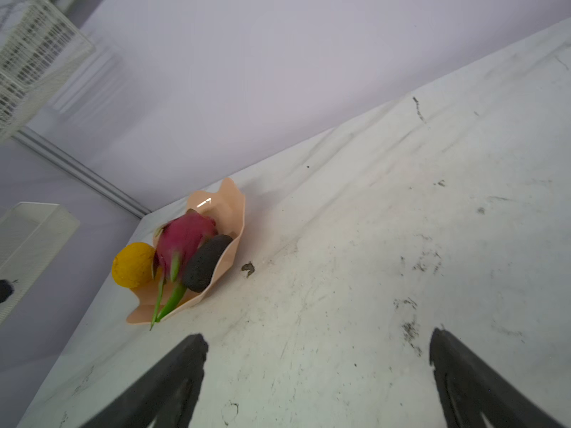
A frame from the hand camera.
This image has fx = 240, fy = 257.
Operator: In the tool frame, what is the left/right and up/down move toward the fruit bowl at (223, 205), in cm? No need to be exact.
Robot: left by 18; down by 12
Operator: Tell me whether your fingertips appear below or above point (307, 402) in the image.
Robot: above
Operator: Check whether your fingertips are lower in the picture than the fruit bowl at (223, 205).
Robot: yes
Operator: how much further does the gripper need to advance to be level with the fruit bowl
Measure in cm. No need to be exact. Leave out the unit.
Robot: 36
